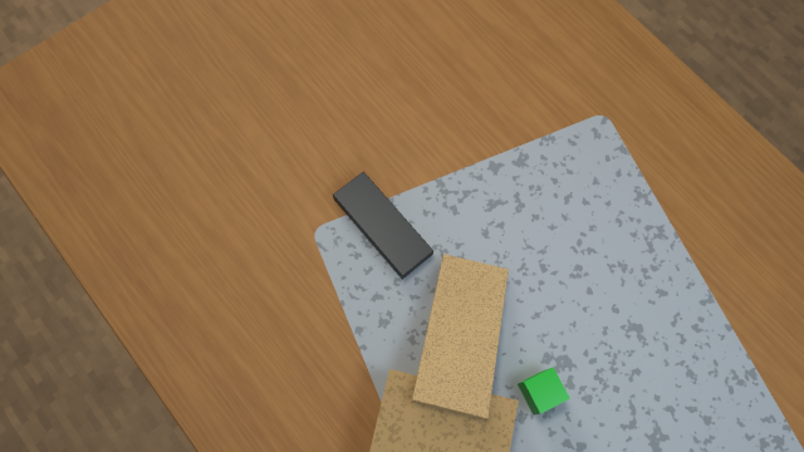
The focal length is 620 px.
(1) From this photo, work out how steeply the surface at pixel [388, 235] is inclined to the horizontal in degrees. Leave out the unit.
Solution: 0
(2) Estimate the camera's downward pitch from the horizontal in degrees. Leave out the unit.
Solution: 72
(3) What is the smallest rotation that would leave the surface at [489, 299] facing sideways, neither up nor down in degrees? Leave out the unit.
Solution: 72
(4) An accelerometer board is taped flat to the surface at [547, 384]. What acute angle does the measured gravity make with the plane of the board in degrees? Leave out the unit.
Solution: 90
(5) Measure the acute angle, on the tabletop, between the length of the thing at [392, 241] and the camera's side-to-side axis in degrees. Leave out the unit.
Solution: 50
